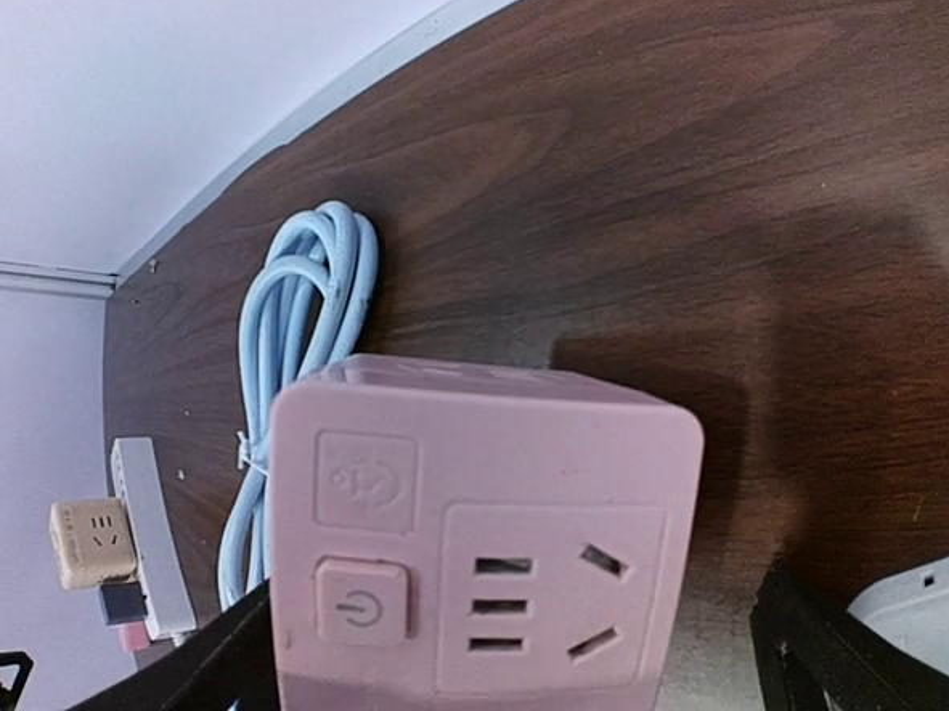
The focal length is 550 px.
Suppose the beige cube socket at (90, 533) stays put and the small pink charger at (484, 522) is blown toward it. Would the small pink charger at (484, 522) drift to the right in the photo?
no
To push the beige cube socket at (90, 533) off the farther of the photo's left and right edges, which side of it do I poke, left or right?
left
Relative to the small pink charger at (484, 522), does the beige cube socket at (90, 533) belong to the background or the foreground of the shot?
the background
